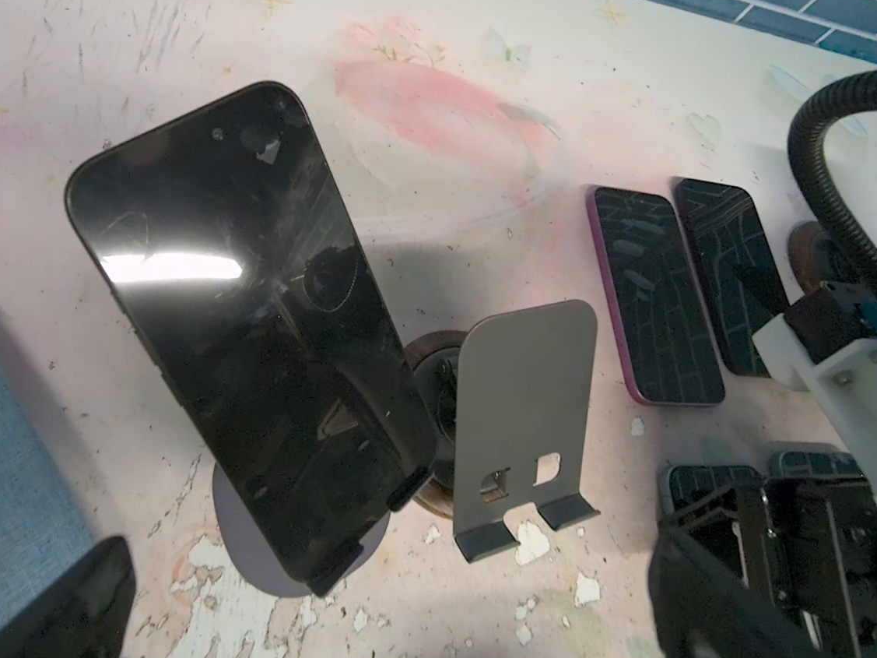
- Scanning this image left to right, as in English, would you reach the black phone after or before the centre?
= before
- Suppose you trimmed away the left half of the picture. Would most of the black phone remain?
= no
